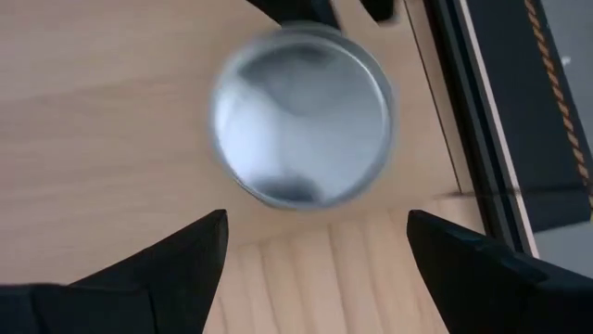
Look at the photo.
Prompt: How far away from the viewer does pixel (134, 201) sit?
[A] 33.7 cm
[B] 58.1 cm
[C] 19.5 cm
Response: C

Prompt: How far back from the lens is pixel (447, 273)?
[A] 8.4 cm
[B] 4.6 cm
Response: A

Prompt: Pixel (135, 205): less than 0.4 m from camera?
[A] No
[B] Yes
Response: B

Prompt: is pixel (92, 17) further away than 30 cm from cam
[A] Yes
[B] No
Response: B

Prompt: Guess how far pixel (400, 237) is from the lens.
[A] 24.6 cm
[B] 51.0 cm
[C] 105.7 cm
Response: A

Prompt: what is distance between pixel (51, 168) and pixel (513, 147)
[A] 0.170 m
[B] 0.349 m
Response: B

